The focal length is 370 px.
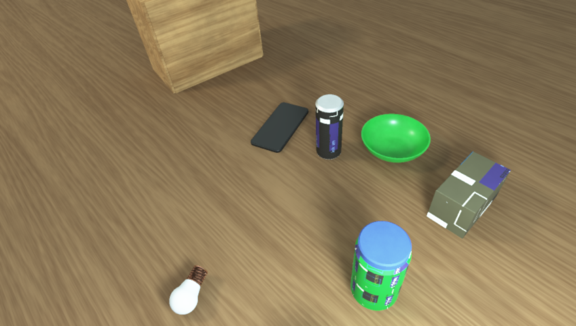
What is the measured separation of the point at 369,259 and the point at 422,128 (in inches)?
15.96

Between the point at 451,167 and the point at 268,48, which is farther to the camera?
the point at 268,48

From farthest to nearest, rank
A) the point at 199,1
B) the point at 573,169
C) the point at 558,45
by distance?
the point at 558,45, the point at 199,1, the point at 573,169

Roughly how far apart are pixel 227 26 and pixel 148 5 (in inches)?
8.20

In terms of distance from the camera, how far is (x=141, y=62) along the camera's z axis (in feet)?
3.618

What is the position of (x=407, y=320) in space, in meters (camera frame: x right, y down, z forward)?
(0.176, 0.231, 0.540)

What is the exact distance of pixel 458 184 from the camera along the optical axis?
24.03 inches

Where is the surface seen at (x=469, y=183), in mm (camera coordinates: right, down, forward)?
(302, 34, 610)

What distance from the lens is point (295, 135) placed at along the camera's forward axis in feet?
2.730

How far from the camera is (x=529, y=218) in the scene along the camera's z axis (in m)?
0.643

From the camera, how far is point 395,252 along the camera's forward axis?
1.519ft

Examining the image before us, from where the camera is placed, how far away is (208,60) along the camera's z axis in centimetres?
97.9

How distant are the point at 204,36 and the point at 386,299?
0.748 metres

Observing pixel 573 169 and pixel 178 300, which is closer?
pixel 178 300

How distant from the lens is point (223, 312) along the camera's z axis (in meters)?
0.568

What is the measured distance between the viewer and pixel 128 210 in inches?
28.28

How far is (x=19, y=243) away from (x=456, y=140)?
88.8 cm
